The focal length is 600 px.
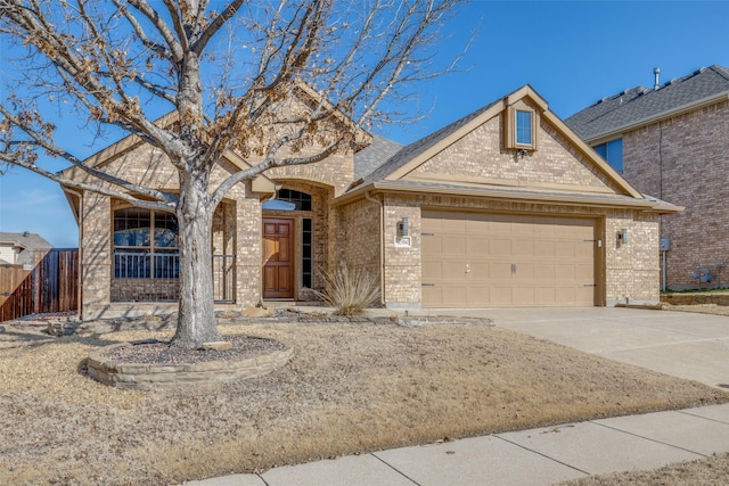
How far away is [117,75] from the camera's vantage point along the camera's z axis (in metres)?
6.66

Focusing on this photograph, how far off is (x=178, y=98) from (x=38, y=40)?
6.07 feet

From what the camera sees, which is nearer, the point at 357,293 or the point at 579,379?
the point at 579,379

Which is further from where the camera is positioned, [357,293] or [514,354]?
[357,293]

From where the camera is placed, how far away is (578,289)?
51.4 ft

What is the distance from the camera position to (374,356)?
25.1 feet

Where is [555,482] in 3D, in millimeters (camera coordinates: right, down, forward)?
(1372, 1721, 4297)

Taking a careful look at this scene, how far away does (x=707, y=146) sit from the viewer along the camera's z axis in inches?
785

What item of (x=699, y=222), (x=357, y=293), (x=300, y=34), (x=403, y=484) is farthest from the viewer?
(x=699, y=222)

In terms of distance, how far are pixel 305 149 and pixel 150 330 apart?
7.06 m

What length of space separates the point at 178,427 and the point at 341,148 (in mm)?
4623

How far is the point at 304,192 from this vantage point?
1614 cm

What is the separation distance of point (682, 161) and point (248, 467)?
20.7 meters

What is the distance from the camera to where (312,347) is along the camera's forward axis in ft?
26.3

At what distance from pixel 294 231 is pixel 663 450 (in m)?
11.9

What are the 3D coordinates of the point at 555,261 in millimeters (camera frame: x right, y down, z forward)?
(4941, 472, 15469)

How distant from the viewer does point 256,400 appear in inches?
236

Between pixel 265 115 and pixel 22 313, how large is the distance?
35.8ft

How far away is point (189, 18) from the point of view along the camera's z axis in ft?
23.7

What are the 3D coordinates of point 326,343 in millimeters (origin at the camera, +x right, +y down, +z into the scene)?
(-531, 1395, 8312)

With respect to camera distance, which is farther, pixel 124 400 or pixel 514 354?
pixel 514 354

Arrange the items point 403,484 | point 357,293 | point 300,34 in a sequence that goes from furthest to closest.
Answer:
point 357,293 → point 300,34 → point 403,484

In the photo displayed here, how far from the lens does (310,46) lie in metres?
7.48
